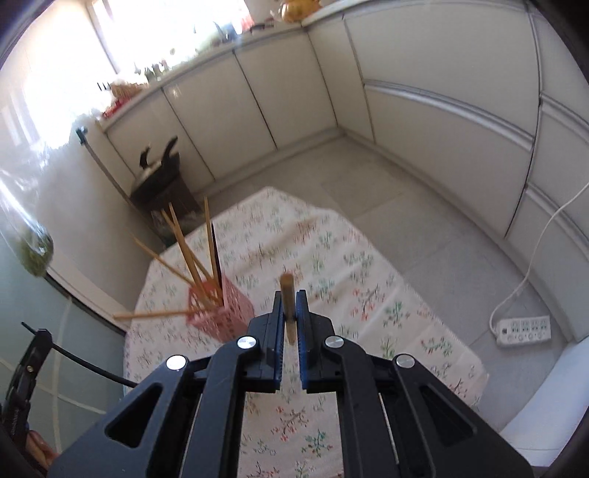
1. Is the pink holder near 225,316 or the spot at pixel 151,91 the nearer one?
pink holder near 225,316
